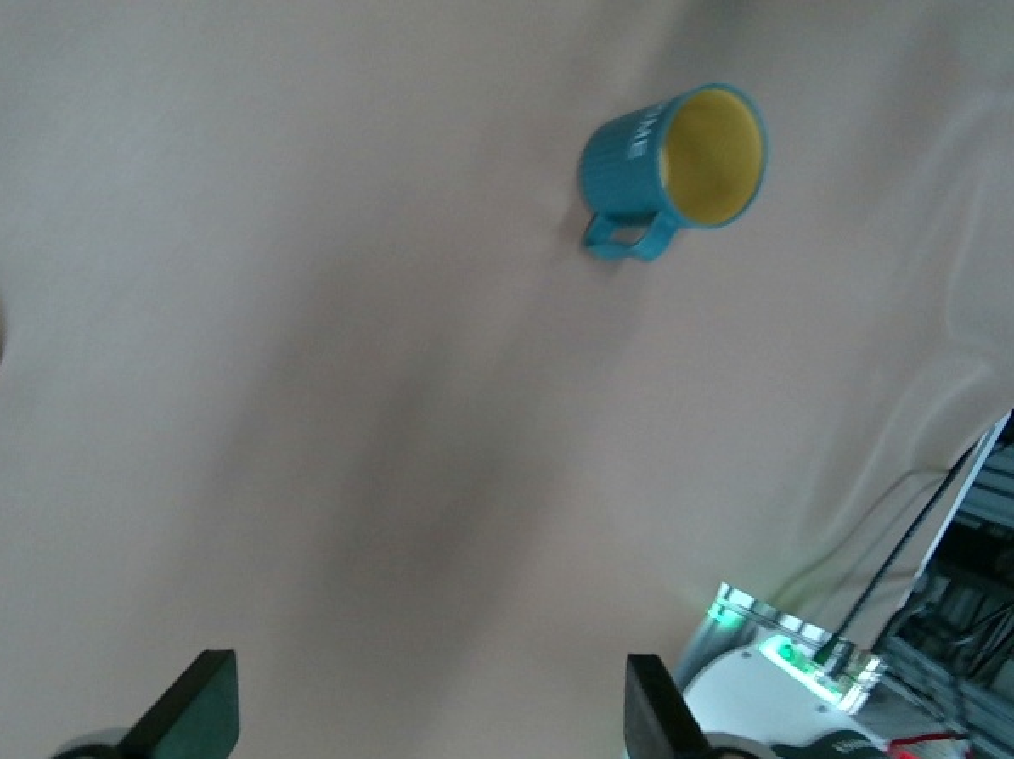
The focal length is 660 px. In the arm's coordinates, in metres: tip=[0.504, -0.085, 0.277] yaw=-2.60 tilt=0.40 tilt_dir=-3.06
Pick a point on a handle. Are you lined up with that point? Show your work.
Handle: at (600, 241)
Spot straight below the gripper: (300, 408)
Gap right in the image ≈ 0.205 m
Gap up in the image ≈ 0.098 m
Image right, in the arm's axes = (cos(yaw), sin(yaw)) = (cos(-2.60), sin(-2.60)) = (-0.857, -0.516)
Image up, in the arm's axes = (-sin(yaw), cos(yaw)) = (0.516, -0.857)
Move = gap right · image right + gap up · image up = 0.205 · (-0.857, -0.516) + 0.098 · (0.516, -0.857) = (-0.125, -0.190) m
Goal = tip + move = (0.504, -0.085) + (-0.125, -0.190) = (0.379, -0.275) m
Distance to move = √((-0.125)² + (-0.190)²) = 0.227 m
Lined up (within 0.02 m)? 0.227 ≥ 0.02, so no
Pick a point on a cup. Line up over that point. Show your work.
Cup: at (676, 165)
Spot straight below the gripper: (300, 408)
Gap right in the image ≈ 0.263 m
Gap up in the image ≈ 0.149 m
Image right, in the arm's axes = (cos(yaw), sin(yaw)) = (cos(-2.60), sin(-2.60)) = (-0.857, -0.516)
Image up, in the arm's axes = (-sin(yaw), cos(yaw)) = (0.516, -0.857)
Move = gap right · image right + gap up · image up = 0.263 · (-0.857, -0.516) + 0.149 · (0.516, -0.857) = (-0.149, -0.263) m
Goal = tip + move = (0.504, -0.085) + (-0.149, -0.263) = (0.355, -0.348) m
Distance to move = √((-0.149)² + (-0.263)²) = 0.302 m
Lined up to begin with (within 0.02 m)? 0.302 ≥ 0.02, so no
